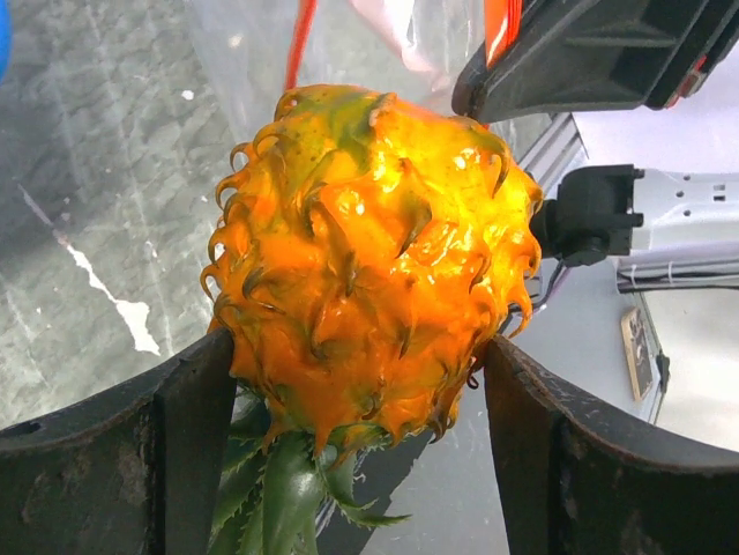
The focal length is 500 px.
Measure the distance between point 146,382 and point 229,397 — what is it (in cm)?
3.3

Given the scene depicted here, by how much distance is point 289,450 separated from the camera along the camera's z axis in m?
0.13

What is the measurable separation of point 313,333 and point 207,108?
0.896 feet

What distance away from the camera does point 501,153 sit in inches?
4.85

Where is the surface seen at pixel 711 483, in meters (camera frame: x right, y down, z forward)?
(0.032, 0.019, 0.045)

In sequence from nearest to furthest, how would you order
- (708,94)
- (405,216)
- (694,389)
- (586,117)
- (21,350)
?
(405,216) → (21,350) → (708,94) → (586,117) → (694,389)

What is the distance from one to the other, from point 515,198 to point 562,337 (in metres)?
0.57

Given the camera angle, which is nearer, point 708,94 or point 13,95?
point 13,95

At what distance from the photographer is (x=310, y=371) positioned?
11.9cm

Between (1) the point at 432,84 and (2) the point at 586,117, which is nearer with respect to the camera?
(1) the point at 432,84

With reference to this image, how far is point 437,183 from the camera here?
118 mm

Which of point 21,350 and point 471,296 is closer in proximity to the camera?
point 471,296

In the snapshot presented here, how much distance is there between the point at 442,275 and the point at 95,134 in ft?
0.84

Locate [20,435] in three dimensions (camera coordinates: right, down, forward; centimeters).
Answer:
(-5.1, 2.3, 7.4)

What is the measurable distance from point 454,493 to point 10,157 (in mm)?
429

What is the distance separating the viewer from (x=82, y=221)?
28.0 cm

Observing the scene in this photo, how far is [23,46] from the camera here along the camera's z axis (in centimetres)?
26.8

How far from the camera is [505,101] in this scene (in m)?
0.15

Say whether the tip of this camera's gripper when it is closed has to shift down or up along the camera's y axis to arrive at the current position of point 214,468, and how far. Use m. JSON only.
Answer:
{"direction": "down", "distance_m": 0.027}

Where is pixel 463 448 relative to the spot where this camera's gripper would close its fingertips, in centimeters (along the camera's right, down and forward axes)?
(9.4, 14.8, 33.4)

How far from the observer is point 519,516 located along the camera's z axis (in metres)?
0.11

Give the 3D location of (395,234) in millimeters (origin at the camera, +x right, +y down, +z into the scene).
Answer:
(6, -10, 113)

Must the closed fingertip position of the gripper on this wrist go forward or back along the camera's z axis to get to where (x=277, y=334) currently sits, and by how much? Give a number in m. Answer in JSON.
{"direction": "back", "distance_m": 0.030}

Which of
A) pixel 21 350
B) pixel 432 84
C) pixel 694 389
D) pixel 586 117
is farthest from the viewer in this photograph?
pixel 694 389

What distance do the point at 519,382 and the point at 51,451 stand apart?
3.32 inches

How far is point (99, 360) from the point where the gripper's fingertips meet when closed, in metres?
0.20

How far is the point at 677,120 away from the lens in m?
0.66
